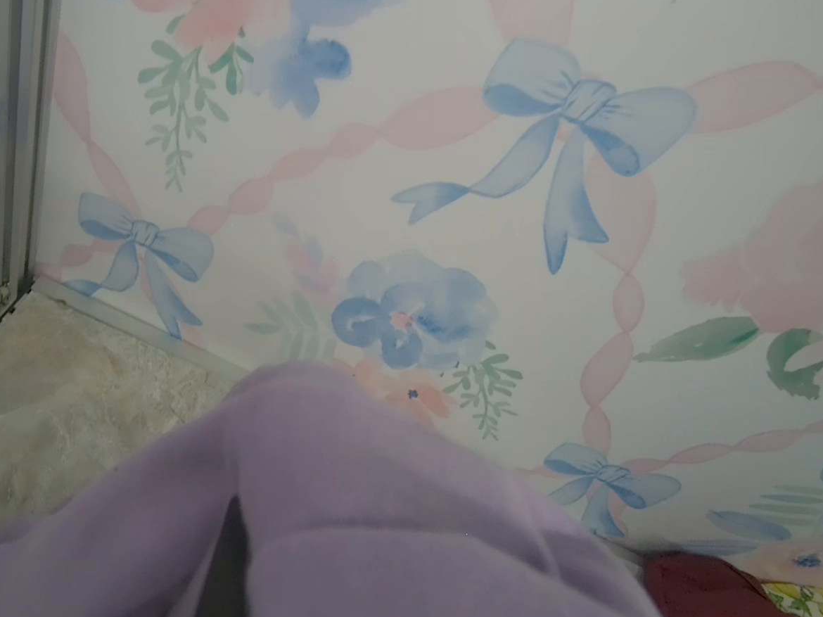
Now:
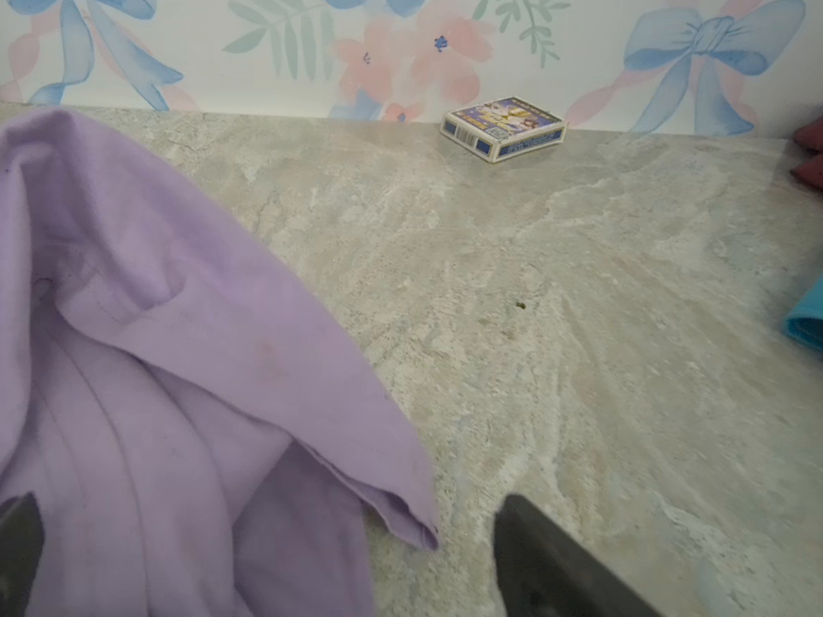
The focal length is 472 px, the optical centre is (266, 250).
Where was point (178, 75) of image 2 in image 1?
[198, 322]
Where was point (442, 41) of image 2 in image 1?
[413, 393]
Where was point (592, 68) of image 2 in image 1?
[520, 455]
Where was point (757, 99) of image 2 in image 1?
[631, 521]
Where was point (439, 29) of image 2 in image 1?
[415, 386]
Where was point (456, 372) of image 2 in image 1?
out of view
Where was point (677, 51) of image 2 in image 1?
[584, 472]
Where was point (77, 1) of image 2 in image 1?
[137, 246]
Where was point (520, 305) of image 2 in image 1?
out of view
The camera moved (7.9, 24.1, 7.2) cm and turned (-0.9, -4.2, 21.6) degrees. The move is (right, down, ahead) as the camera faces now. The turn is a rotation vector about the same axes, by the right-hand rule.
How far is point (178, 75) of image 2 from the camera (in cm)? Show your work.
Match in image 1: (198, 322)
Lens distortion: small, but non-square pixels can throw off triangulation
Depth ~ 45.9 cm
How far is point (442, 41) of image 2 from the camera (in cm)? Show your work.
Match in image 1: (413, 393)
Lens distortion: small, but non-square pixels can throw off triangulation
Depth ~ 43.4 cm
